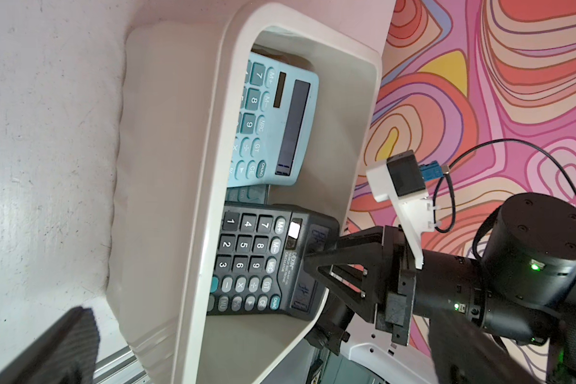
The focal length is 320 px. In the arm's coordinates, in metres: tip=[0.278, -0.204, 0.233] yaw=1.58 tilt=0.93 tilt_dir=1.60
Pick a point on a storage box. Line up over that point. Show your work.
Storage box: pixel (179, 60)
Going straight down, the gripper lands at: (18, 137)
Error right in the picture ≈ 0.067 m
Error up in the picture ≈ 0.047 m
Picture right, in the arm's axes = (cos(yaw), sin(yaw)) = (cos(1.58), sin(1.58)) = (-0.009, 1.000)
Picture up, in the arm's axes = (-sin(yaw), cos(yaw)) = (-1.000, -0.009)
Move = error right · picture right + error up · picture up = 0.067 · (-0.009, 1.000) + 0.047 · (-1.000, -0.009) = (-0.048, 0.067) m
New position = tip + move = (0.278, -0.204) + (-0.048, 0.067) = (0.230, -0.137) m
Length of the move = √((-0.048)² + 0.067²) = 0.082 m
Lined up before the move (within 0.02 m)? 0.082 ≥ 0.02, so no
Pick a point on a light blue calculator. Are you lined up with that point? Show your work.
Light blue calculator: pixel (280, 86)
Going straight down, the gripper lands at: (18, 137)
Error right in the picture ≈ 0.194 m
Error up in the picture ≈ 0.001 m
Picture right, in the arm's axes = (cos(yaw), sin(yaw)) = (cos(1.58), sin(1.58)) = (-0.009, 1.000)
Picture up, in the arm's axes = (-sin(yaw), cos(yaw)) = (-1.000, -0.009)
Move = error right · picture right + error up · picture up = 0.194 · (-0.009, 1.000) + 0.001 · (-1.000, -0.009) = (-0.003, 0.194) m
New position = tip + move = (0.278, -0.204) + (-0.003, 0.194) = (0.275, -0.010) m
Length of the move = √((-0.003)² + 0.194²) = 0.194 m
Lined up (within 0.02 m)? 0.194 ≥ 0.02, so no
